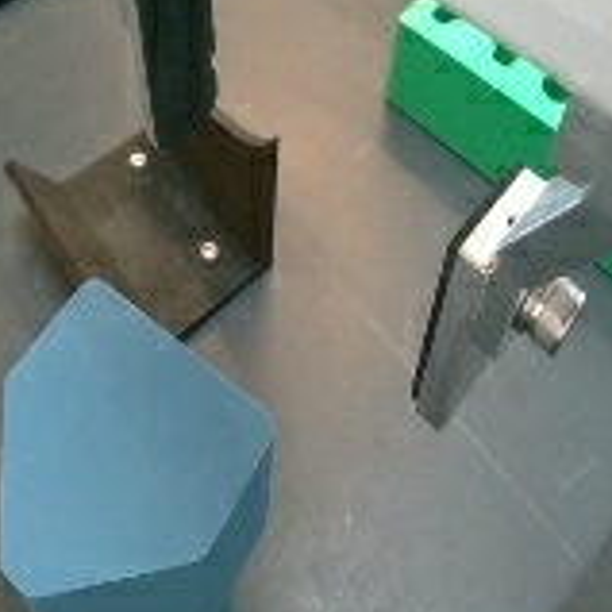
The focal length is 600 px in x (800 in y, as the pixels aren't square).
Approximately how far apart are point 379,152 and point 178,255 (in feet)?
0.51

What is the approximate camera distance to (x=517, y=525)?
0.995 feet

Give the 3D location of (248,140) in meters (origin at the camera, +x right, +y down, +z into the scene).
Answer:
(-0.031, -0.066, 0.323)

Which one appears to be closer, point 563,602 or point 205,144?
point 563,602

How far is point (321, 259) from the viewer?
1.229ft

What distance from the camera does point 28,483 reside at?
0.13 m

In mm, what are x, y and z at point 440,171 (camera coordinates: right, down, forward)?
(92, -69, 421)

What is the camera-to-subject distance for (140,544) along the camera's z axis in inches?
5.14

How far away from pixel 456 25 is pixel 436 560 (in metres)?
0.27

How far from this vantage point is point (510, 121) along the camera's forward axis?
390 millimetres

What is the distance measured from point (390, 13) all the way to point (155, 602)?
44.6 cm

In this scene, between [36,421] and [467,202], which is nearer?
[36,421]

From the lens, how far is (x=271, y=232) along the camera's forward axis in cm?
34.9

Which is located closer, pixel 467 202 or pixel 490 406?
pixel 490 406

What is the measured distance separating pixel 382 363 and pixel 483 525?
84 millimetres

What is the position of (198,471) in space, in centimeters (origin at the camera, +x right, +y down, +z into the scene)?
(-2.6, 2.9, 14.0)

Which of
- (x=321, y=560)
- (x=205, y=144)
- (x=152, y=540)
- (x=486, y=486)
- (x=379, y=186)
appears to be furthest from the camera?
(x=379, y=186)

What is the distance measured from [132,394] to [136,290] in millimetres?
203

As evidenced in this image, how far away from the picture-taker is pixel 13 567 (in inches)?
4.93

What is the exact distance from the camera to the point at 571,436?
13.01 inches

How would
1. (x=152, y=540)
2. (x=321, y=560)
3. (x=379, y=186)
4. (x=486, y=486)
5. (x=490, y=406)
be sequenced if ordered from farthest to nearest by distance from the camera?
(x=379, y=186) → (x=490, y=406) → (x=486, y=486) → (x=321, y=560) → (x=152, y=540)

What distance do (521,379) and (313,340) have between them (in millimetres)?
119

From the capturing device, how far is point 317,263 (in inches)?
14.66
